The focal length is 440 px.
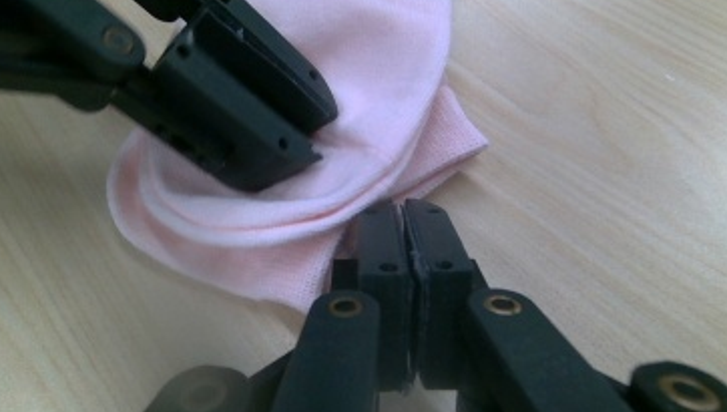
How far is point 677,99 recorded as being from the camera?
144mm

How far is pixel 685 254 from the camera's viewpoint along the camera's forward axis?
11.5 centimetres

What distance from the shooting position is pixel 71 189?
12.7 cm

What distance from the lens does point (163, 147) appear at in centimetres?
10.8

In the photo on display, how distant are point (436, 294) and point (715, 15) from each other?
17.9 cm

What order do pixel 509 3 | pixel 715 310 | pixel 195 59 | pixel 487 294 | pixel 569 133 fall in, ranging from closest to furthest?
pixel 487 294, pixel 195 59, pixel 715 310, pixel 569 133, pixel 509 3

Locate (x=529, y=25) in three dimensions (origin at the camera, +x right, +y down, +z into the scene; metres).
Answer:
(0.062, -0.067, 0.163)

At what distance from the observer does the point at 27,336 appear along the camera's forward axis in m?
0.105

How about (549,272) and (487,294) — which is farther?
(549,272)

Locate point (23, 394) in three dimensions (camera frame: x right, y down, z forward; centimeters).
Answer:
(-7.8, 4.3, 9.7)

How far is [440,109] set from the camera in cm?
11.0

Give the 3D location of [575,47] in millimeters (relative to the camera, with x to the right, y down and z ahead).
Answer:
(76, -57, 157)

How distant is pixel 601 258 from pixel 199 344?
0.341ft

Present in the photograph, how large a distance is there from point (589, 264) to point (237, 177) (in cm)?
9.1

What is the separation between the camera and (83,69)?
77 millimetres

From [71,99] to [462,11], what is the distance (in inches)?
5.47

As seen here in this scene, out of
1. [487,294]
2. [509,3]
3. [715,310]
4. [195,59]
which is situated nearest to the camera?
[487,294]

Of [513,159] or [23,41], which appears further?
[513,159]

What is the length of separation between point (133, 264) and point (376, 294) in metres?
0.080

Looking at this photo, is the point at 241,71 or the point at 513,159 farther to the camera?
the point at 513,159

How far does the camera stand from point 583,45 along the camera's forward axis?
0.517ft

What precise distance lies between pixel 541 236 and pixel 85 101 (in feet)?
0.362

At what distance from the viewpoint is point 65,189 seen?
12.7 centimetres
